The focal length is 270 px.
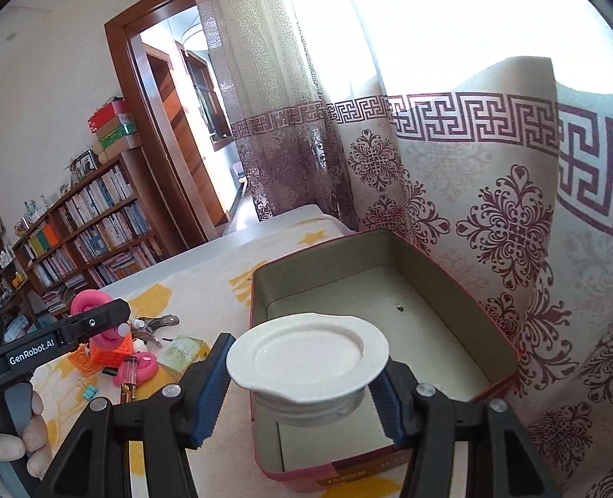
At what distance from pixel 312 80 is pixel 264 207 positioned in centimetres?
38.1

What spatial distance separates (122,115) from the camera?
109.4 cm

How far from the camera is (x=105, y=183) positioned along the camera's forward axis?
4.026ft

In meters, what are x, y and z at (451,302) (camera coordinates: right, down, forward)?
(0.132, 0.046, 0.210)

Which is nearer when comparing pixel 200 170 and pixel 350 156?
pixel 350 156

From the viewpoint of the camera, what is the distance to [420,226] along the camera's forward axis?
0.964 feet

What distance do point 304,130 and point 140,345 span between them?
56.2 centimetres

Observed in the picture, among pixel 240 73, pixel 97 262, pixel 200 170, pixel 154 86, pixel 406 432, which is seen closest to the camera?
pixel 406 432

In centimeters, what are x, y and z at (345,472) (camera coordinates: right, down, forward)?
(2.4, 12.5, 10.8)

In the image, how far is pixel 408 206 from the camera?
0.996 ft

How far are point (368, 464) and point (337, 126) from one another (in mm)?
593

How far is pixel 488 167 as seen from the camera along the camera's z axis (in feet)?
0.671

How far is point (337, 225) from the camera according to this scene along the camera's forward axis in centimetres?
50.1

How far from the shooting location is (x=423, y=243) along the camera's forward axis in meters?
0.301

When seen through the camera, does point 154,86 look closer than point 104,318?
No

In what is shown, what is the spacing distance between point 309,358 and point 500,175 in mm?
247

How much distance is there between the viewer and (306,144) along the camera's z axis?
2.006 ft

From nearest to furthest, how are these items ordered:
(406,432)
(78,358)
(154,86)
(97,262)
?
(406,432)
(78,358)
(154,86)
(97,262)

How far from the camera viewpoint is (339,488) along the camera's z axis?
124 millimetres

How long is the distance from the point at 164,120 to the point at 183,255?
1280mm

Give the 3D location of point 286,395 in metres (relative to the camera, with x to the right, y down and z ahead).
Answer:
(-0.006, 0.046, 0.074)

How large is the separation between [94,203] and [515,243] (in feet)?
6.257

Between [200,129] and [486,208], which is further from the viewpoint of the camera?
[200,129]
